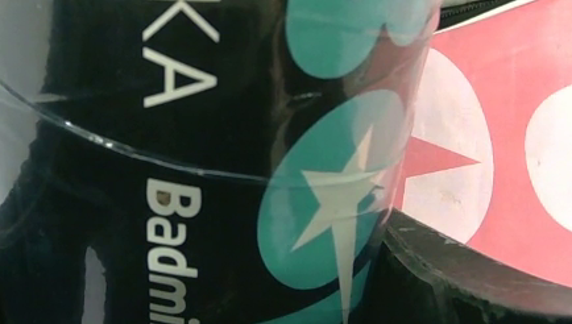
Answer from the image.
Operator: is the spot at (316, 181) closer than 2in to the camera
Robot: No
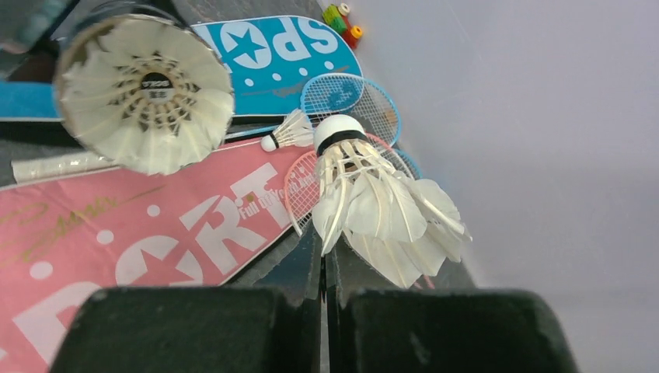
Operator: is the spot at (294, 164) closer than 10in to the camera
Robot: No
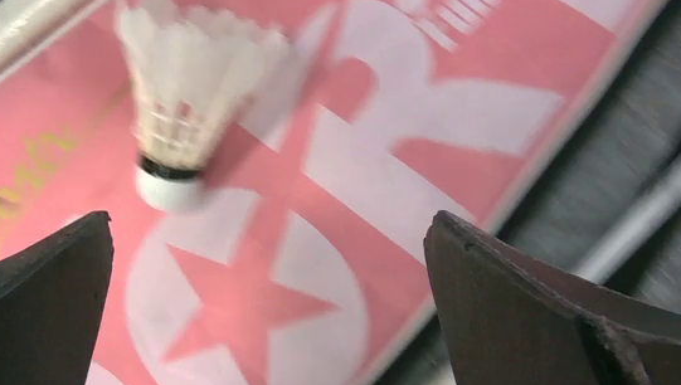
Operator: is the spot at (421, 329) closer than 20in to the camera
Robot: Yes
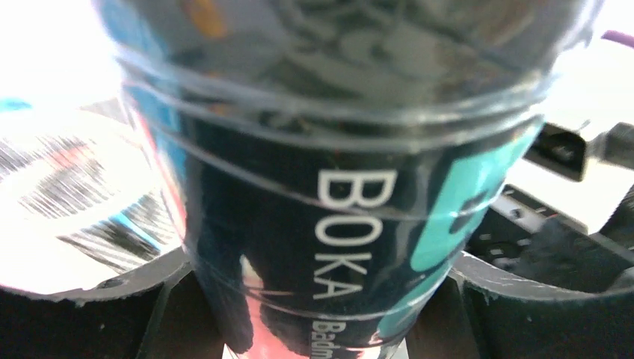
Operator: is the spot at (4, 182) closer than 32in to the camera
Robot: Yes
